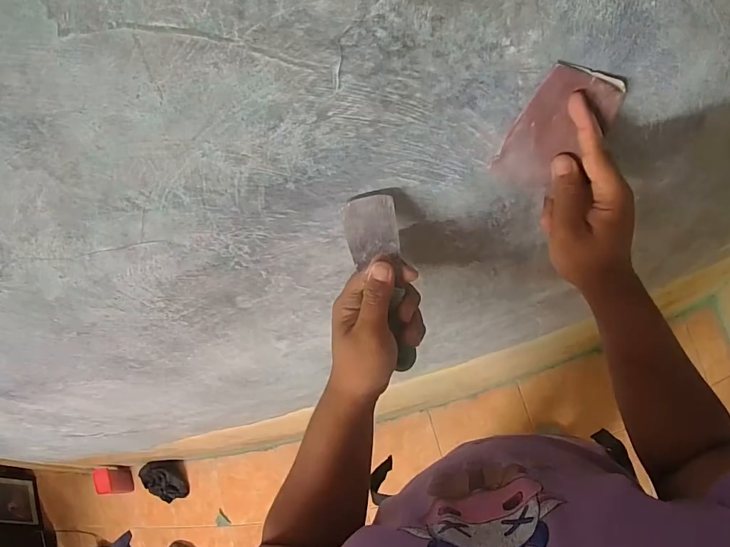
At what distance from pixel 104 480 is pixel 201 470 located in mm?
551

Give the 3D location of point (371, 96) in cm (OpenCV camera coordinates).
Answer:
(0.2, -10.0, 23.3)

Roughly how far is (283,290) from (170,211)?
170 mm

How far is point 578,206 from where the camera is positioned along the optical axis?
28.2cm

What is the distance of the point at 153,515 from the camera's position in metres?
1.580

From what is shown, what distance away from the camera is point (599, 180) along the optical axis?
0.859 ft

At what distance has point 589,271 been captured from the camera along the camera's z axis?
0.958 ft

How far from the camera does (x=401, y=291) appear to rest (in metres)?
0.357

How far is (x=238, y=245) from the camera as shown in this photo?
0.343 m

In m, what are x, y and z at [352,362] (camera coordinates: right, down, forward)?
(-0.011, 0.070, 0.342)

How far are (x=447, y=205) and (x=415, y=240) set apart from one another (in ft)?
0.174

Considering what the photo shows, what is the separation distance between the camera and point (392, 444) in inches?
53.03

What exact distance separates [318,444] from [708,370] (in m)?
1.410

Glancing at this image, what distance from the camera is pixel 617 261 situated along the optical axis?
0.948ft

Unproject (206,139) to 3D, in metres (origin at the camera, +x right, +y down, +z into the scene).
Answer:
(-0.094, -0.077, 0.236)

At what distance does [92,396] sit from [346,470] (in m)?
0.546

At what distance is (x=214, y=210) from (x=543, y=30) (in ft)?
0.800

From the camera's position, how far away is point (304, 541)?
35.0 centimetres
